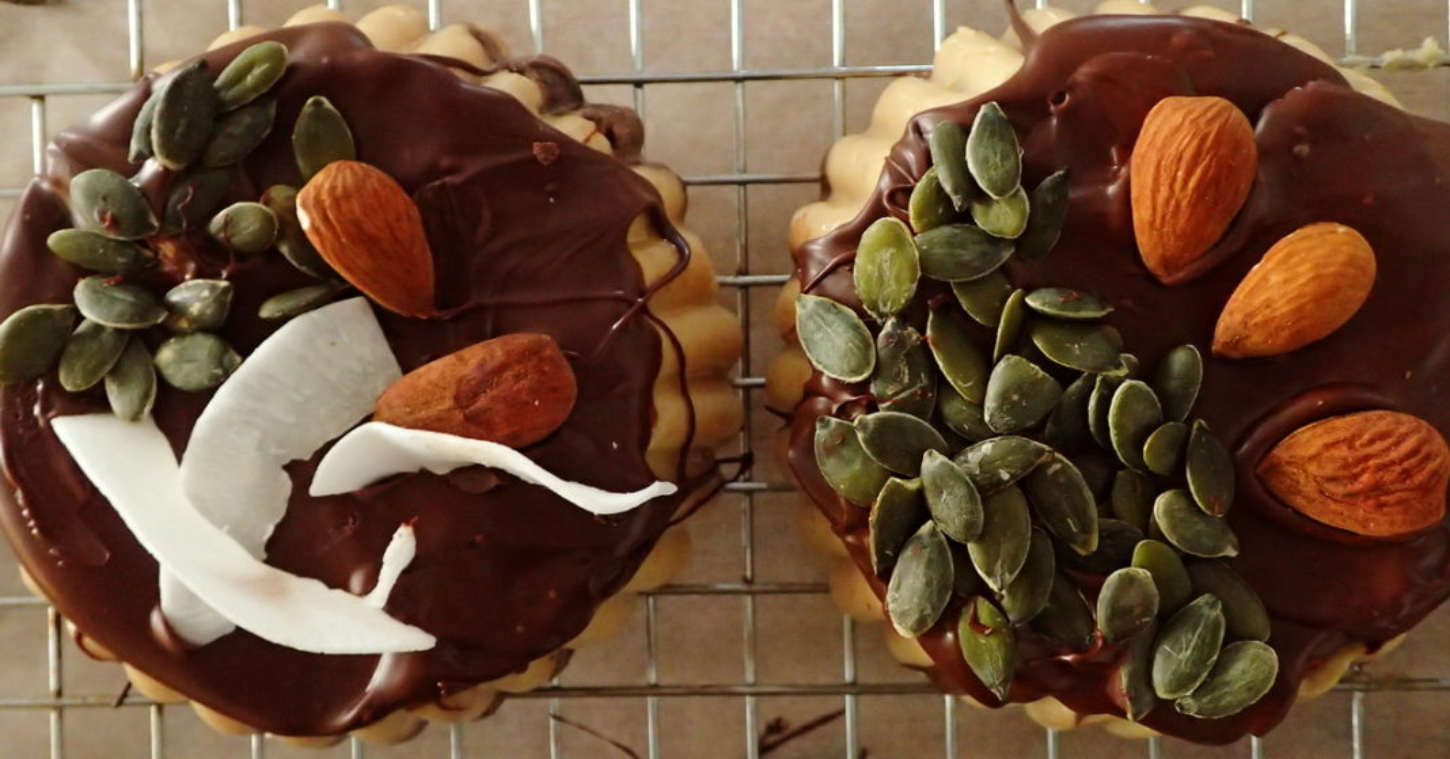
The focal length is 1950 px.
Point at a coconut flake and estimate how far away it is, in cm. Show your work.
Location: (221, 556)
Opposite edges: (50, 422), (425, 649)
Apparent span = sqrt((425 - 50)^2 + (649 - 422)^2) = 438 px
True span ≈ 4.8 cm
Depth = focal length * true span / apparent span = 1950 * 4.8 / 438 = 21.4 cm
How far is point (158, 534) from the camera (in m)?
0.210
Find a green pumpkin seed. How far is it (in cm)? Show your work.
Location: (919, 583)
Opposite edges: (907, 636), (934, 524)
Apparent span = sqrt((934 - 907)^2 + (636 - 524)^2) = 115 px
True span ≈ 1.2 cm
Depth = focal length * true span / apparent span = 1950 * 1.2 / 115 = 20.3 cm
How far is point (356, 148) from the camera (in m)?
0.214
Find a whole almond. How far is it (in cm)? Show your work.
Location: (488, 393)
Opposite edges: (378, 405), (574, 382)
Apparent span = sqrt((574 - 378)^2 + (405 - 382)^2) = 197 px
True span ≈ 2.1 cm
Depth = focal length * true span / apparent span = 1950 * 2.1 / 197 = 20.8 cm
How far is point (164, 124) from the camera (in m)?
0.211
